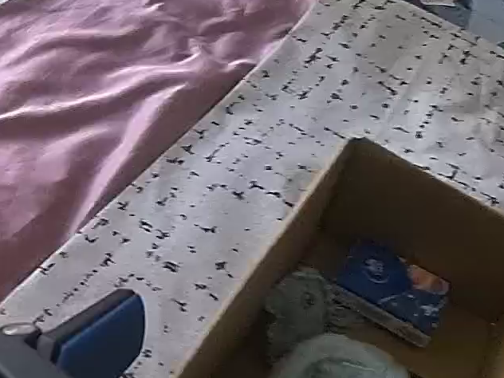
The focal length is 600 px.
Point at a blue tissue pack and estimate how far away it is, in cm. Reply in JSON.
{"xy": [404, 298], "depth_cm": 35.9}
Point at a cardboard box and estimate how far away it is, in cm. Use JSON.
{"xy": [479, 356], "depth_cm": 36.6}
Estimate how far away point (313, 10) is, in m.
0.590
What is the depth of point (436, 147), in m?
0.509
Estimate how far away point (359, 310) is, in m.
0.359
